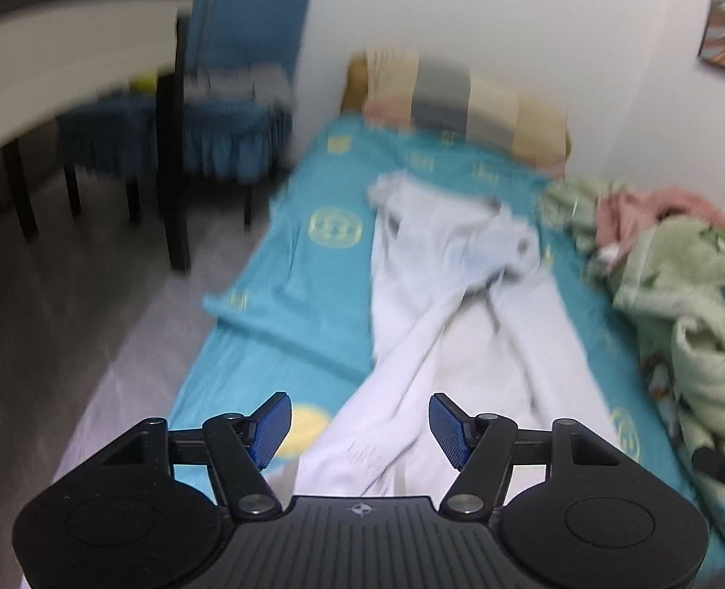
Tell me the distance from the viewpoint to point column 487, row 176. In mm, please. Close to 829 mm.
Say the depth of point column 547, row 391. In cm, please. Roughly 33.9 cm from the viewpoint.
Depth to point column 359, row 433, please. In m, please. Somewhere near 0.245 m.
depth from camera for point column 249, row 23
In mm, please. It's roughly 958 mm from the lens.
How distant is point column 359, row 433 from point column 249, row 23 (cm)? The distance is about 134.9 cm.
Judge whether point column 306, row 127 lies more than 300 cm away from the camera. Nope.
